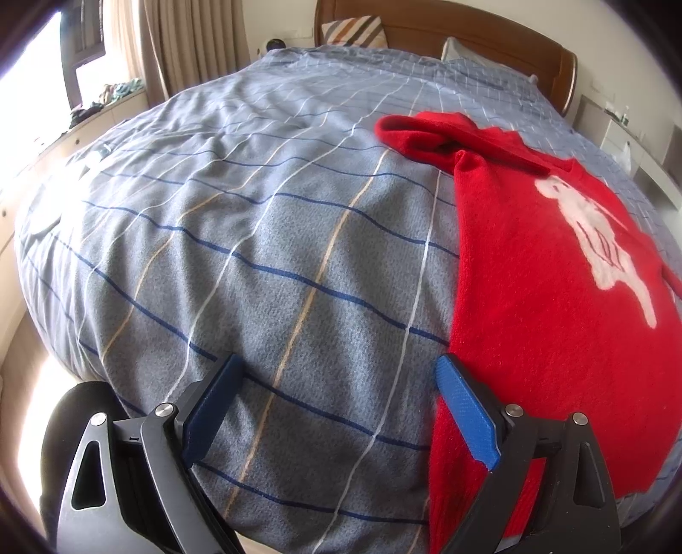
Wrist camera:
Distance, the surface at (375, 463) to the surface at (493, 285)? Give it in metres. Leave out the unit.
0.104
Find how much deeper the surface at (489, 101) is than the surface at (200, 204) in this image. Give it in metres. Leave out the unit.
0.458
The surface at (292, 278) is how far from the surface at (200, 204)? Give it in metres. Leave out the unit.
0.088
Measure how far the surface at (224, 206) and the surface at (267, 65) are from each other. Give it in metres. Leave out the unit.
1.041
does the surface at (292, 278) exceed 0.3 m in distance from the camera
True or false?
false
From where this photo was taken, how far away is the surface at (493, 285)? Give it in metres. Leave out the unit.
0.121
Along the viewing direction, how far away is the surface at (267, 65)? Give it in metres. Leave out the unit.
0.756
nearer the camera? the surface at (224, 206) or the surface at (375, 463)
surface at (375, 463)
